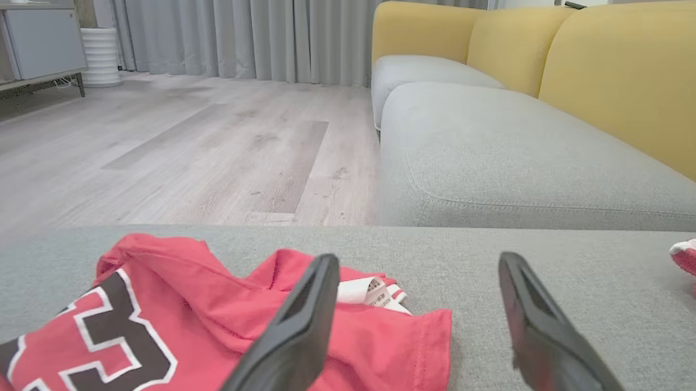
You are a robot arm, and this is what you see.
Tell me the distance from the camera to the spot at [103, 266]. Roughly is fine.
0.3 m
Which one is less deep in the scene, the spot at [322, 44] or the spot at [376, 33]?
The spot at [376, 33]
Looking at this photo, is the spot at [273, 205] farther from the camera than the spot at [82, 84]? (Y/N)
N
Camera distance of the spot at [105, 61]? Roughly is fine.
2.9 m
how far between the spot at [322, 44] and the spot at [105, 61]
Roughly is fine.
1.5 m
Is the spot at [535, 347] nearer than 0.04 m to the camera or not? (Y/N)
N
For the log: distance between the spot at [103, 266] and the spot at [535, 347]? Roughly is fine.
0.3 m
